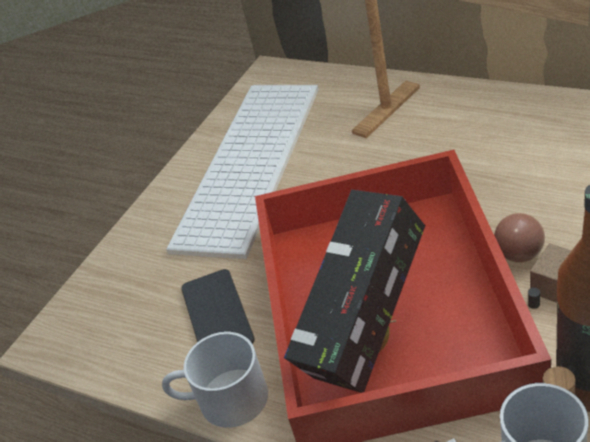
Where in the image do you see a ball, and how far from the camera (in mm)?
[520,237], 1121 mm

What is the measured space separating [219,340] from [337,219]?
310 millimetres

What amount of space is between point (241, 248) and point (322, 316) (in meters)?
0.320

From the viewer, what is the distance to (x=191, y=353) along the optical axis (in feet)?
3.469

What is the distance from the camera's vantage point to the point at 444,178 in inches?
49.96

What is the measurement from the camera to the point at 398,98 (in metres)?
1.482

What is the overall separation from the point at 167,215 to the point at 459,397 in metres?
0.607

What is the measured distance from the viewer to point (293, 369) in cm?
105.2

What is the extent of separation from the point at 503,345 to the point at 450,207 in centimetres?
26.9

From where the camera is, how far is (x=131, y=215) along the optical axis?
140.3 cm

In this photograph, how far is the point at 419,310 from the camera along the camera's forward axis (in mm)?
1132

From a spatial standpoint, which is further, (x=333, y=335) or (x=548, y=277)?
(x=548, y=277)

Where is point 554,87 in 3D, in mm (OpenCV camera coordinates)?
(435, -223, 1438)

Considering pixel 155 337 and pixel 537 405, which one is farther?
pixel 155 337

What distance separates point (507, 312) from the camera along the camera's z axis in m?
1.075

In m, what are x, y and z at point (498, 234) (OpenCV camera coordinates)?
(0.271, 0.018, 1.142)

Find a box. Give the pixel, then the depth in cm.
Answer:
(356, 290), 97.4 cm

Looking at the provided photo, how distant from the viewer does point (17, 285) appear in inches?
100.09

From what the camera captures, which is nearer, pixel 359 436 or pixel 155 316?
pixel 359 436
